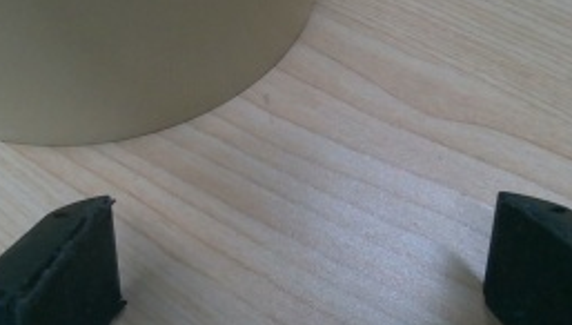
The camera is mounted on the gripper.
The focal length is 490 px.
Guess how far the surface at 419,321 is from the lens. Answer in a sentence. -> From where the picture was taken, the surface at 419,321 is about 9.9 centimeters away.
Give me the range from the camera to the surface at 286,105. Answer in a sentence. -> The estimated depth of the surface at 286,105 from the camera is 12.6 centimeters.
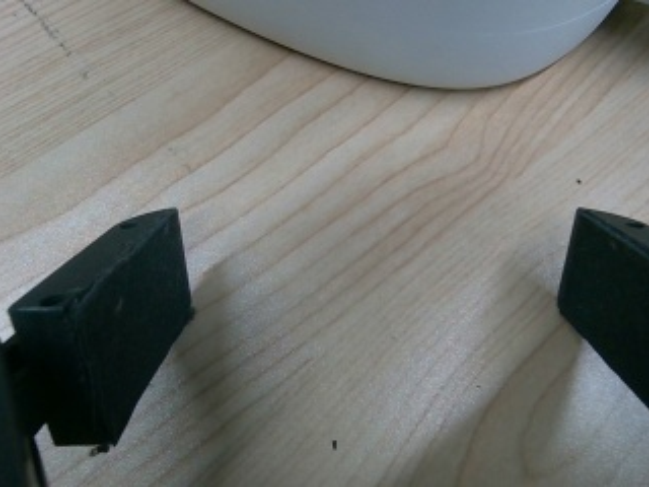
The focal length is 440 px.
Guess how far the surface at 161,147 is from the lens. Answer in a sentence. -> From where the picture was taken, the surface at 161,147 is about 11.7 centimeters away.
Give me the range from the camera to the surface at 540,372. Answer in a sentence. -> The estimated depth of the surface at 540,372 from the camera is 9.1 centimeters.
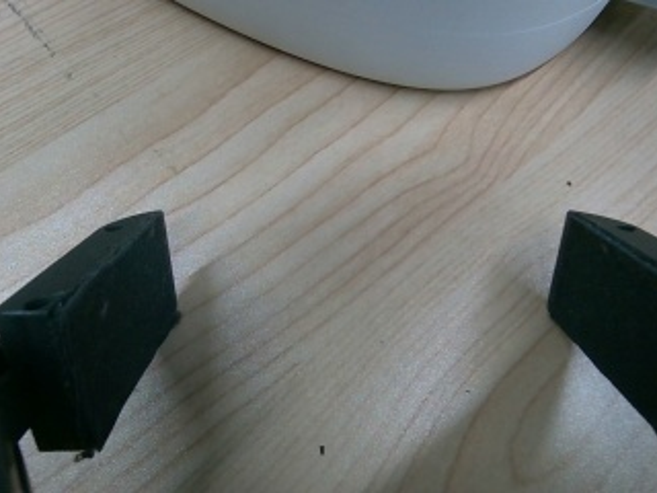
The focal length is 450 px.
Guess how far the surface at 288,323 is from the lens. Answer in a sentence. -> From where the picture was taken, the surface at 288,323 is about 9.7 centimeters away.
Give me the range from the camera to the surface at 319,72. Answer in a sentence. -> The estimated depth of the surface at 319,72 from the camera is 12.6 centimeters.
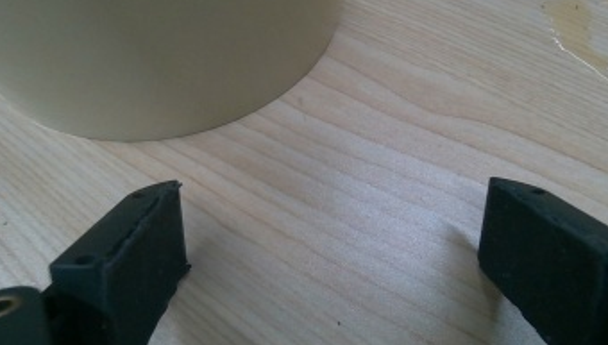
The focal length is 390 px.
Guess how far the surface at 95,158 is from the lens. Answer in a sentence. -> From where the picture was taken, the surface at 95,158 is about 11.6 centimeters away.
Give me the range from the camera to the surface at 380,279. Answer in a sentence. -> The estimated depth of the surface at 380,279 from the camera is 9.9 centimeters.
